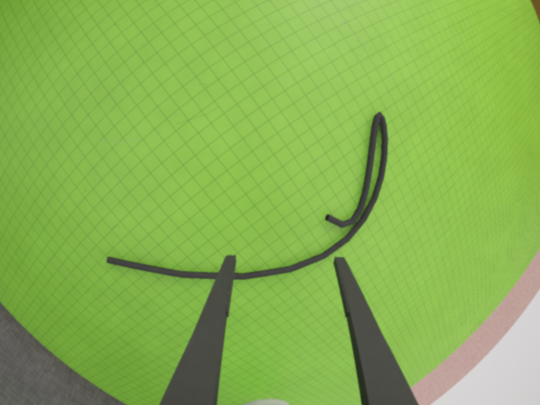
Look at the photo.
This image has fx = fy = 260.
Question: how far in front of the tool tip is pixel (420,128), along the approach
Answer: 0.124 m

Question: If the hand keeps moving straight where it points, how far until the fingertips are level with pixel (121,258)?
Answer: 0.038 m

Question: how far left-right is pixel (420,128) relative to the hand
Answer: Right 0.139 m

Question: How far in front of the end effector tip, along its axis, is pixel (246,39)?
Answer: 0.111 m

